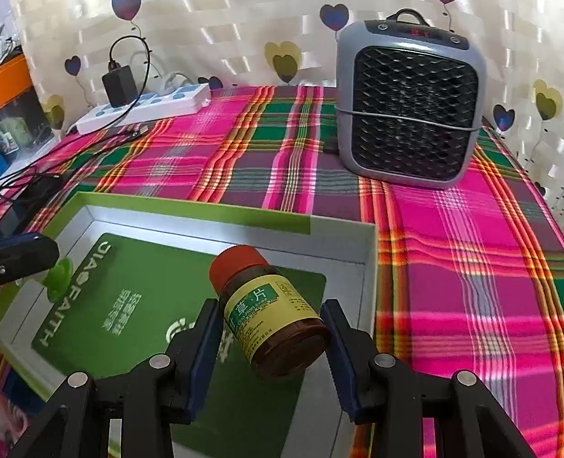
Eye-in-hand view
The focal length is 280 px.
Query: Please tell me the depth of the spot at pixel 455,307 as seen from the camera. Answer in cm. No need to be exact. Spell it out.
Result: Fourteen centimetres.
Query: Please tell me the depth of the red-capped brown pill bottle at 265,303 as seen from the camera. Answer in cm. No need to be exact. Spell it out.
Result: Ten centimetres.
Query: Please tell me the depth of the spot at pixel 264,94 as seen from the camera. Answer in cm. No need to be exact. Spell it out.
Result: Forty centimetres.
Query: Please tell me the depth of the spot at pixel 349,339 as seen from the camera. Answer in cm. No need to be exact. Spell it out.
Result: Nine centimetres.
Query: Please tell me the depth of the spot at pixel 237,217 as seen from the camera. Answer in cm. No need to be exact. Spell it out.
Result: Seventeen centimetres.
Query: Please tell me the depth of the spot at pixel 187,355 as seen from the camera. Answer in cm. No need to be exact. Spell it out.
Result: Eight centimetres.
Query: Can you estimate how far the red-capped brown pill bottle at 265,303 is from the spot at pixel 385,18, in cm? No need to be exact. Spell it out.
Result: Forty-three centimetres.
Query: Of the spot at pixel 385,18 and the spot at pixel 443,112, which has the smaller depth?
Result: The spot at pixel 443,112.
